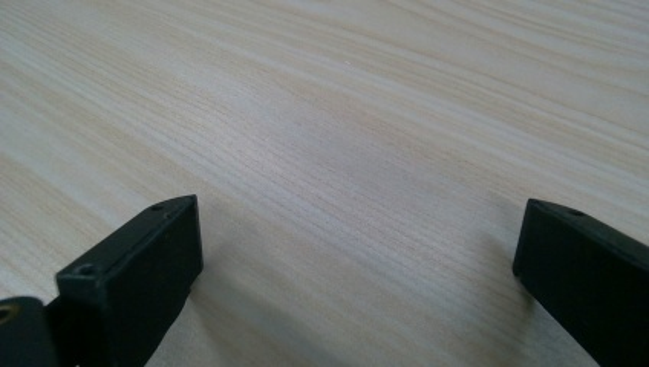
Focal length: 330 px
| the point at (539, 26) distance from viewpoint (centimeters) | 14.6 |
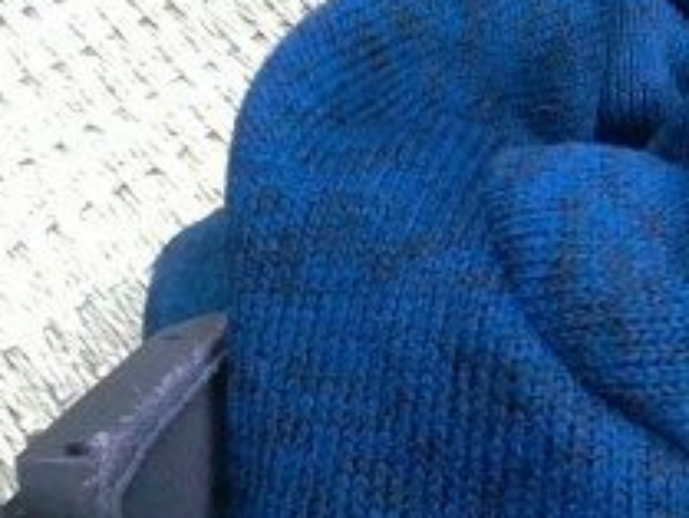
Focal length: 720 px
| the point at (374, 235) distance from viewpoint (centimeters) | 8.1 |
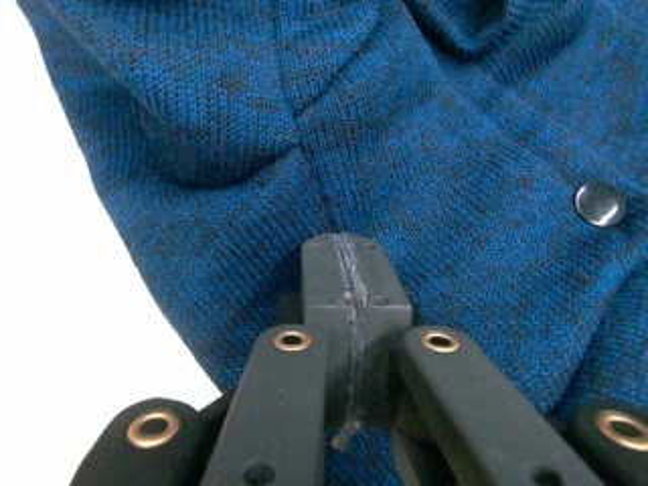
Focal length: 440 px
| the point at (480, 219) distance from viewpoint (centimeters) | 11.1 |
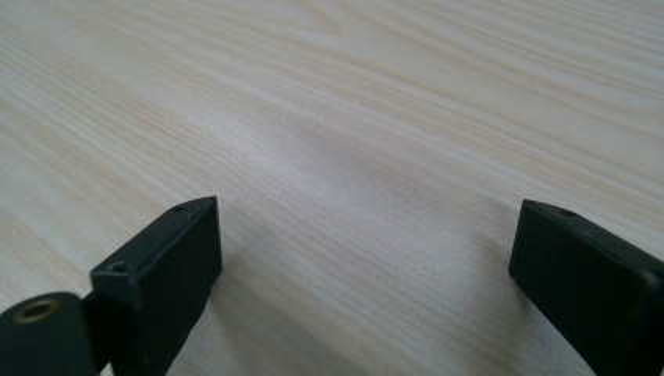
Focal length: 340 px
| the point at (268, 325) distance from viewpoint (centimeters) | 9.4 |
